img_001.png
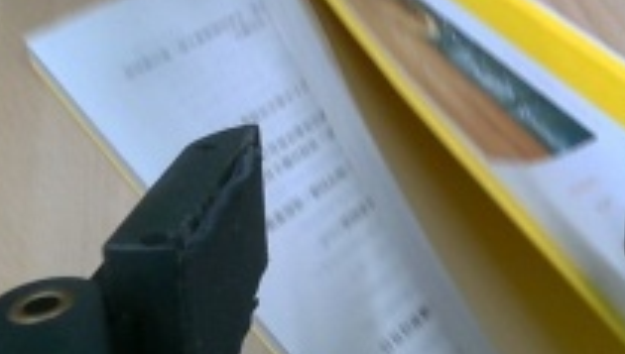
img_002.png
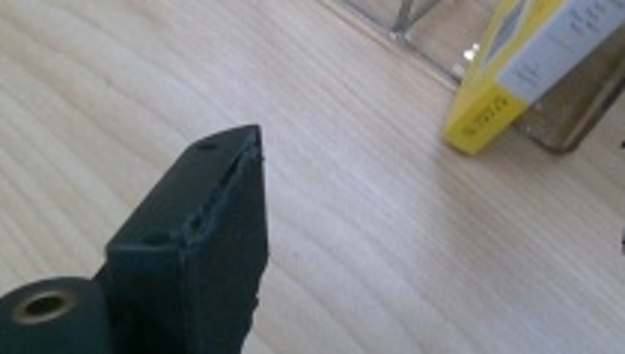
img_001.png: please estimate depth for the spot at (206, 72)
225 millimetres.

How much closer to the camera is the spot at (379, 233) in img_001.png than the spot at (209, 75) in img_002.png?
50 millimetres.

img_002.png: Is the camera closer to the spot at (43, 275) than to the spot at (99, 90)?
Yes.

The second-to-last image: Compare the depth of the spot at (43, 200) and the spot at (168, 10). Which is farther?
The spot at (168, 10).

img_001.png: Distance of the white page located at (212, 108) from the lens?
216 millimetres.

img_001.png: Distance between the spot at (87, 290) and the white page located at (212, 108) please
149 millimetres.

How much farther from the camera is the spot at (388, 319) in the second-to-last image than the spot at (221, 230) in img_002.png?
95 millimetres.

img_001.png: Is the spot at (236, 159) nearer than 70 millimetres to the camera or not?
No.

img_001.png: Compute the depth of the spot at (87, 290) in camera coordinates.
71 millimetres.

